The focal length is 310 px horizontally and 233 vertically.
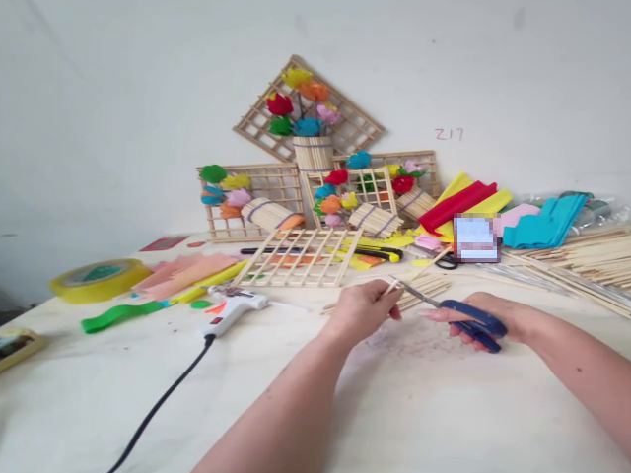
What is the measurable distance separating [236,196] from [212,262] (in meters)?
0.190

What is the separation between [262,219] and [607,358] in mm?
668

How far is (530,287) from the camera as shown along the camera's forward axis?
39.8cm

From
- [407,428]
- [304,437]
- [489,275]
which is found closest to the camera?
[304,437]

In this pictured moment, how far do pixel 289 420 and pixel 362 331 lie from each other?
0.361ft

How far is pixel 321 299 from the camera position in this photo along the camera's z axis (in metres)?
0.489

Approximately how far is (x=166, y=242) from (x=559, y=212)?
0.911 m

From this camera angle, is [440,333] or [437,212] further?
[437,212]

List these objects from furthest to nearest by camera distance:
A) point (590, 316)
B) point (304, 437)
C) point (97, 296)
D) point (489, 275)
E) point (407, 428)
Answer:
point (97, 296)
point (489, 275)
point (590, 316)
point (407, 428)
point (304, 437)

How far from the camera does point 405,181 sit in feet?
2.163

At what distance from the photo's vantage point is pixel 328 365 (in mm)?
268

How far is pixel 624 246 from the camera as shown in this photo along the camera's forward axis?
0.409 metres

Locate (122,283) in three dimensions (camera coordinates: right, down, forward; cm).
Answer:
(-30.6, 10.9, 62.6)

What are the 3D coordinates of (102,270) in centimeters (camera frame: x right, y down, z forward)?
(-36.6, 8.7, 69.3)

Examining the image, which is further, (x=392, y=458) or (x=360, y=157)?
(x=360, y=157)

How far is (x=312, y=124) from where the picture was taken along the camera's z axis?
662mm

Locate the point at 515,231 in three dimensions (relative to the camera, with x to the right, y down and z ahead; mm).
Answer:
(392, -21, 540)

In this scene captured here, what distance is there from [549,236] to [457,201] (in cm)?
20.8

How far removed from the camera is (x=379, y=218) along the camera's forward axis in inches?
25.34

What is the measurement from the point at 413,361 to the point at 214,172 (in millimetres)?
638

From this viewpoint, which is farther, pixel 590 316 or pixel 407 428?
pixel 590 316

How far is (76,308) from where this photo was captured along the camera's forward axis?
23.64 inches

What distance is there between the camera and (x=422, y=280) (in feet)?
1.571
